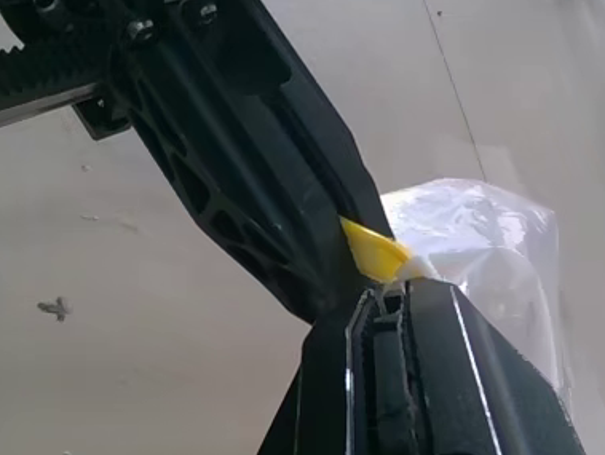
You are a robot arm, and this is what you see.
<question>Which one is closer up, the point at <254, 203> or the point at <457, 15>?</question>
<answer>point at <254, 203></answer>
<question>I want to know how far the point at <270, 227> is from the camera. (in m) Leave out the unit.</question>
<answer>0.110</answer>
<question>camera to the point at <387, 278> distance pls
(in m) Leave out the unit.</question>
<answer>0.113</answer>
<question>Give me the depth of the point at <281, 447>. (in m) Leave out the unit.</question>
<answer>0.065</answer>
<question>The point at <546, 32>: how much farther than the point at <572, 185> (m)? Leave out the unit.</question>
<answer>0.074</answer>
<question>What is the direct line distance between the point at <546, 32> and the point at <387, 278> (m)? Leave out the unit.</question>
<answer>0.440</answer>
